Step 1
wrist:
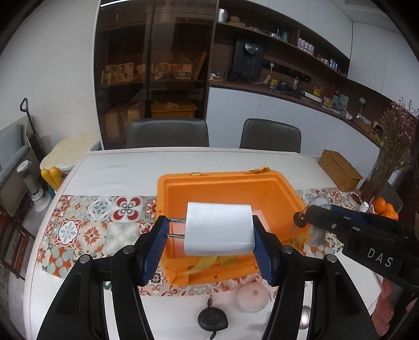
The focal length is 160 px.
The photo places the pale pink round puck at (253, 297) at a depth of 24.3 cm.
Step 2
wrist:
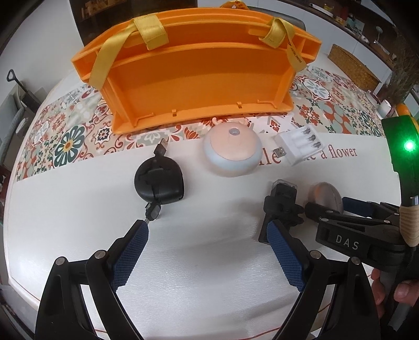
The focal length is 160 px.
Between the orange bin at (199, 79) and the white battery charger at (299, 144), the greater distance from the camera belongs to the white battery charger.
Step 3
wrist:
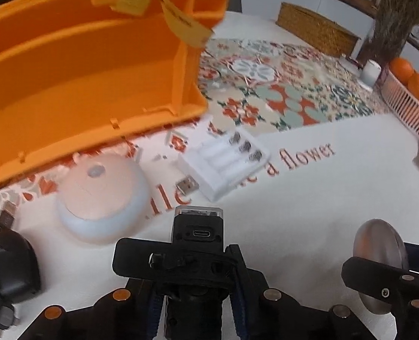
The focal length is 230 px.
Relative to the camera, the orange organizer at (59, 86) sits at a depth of 14.4 cm.
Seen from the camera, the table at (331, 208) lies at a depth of 20.5 cm.
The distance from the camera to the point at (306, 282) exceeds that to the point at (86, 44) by 2.5 cm.
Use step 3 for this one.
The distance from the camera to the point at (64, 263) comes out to 13.2 cm.
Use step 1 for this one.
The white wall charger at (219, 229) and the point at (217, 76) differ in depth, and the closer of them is the white wall charger at (219, 229).
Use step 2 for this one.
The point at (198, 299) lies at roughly 13.5 cm from the camera.
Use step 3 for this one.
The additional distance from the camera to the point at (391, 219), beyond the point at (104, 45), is 7.4 cm.
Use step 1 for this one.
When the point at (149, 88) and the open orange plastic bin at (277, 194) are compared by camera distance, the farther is the point at (149, 88).
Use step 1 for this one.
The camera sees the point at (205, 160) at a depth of 65.6 cm.
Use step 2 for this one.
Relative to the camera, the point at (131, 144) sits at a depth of 21.2 cm.
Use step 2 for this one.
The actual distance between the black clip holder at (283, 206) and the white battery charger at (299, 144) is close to 12.0 cm.
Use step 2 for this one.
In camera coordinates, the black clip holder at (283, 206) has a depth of 13.2 cm.
